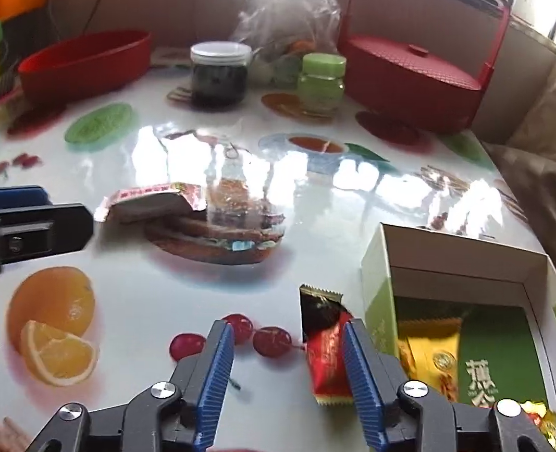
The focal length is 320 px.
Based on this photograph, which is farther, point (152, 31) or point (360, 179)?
point (152, 31)

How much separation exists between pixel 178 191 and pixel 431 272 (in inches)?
6.88

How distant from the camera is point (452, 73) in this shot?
36.6 centimetres

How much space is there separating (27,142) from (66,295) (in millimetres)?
231

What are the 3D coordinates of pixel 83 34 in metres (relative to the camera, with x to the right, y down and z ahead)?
(-0.418, -0.417, 0.504)

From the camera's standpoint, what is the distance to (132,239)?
19.2cm

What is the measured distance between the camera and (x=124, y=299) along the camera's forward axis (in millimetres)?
162

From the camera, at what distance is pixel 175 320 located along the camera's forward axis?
0.518 feet

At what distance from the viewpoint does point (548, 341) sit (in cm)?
15.4

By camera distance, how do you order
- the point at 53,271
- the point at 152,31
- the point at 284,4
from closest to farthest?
the point at 53,271
the point at 284,4
the point at 152,31

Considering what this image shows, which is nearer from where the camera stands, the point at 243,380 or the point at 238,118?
the point at 243,380

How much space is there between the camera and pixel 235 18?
49.6 cm

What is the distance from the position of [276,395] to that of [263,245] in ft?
0.308

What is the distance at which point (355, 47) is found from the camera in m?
0.370

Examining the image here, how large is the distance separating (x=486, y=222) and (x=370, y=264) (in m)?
0.159

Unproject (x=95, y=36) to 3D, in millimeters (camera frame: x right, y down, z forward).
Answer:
(-323, -339, 426)

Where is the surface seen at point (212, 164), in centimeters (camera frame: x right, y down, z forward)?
(-5.3, -5.1, 25.7)

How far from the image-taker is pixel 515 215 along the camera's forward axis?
0.873 ft

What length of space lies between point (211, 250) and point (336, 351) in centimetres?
9.9

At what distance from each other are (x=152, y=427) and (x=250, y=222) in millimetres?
162

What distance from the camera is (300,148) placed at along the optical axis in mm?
289

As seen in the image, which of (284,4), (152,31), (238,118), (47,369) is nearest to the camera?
(47,369)
